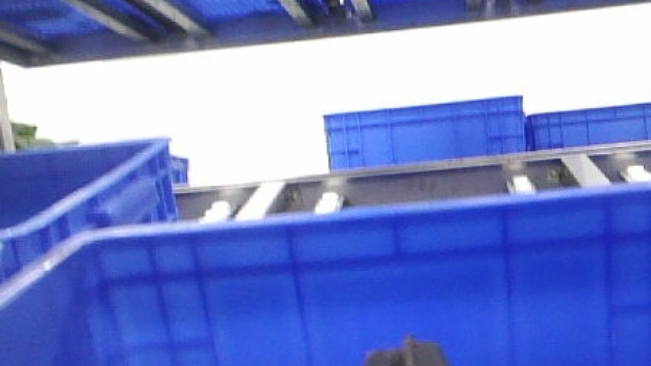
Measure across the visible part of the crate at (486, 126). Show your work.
Physical span ≈ 41.7 cm
Edge pixels: (328, 143), (523, 123)
Span in the image = √((523 - 328)² + (143 - 123)²) = 196 px
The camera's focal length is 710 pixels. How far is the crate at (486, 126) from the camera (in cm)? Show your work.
Distance from the camera = focal length · physical span / span in the image = 710 · 41.7 / 196 = 151.1 cm
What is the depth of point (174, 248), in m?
0.467
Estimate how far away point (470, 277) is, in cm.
46.3
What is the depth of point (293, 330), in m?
0.481
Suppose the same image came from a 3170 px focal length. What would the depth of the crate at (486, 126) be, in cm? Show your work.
Distance from the camera = focal length · physical span / span in the image = 3170 · 41.7 / 196 = 674.4 cm
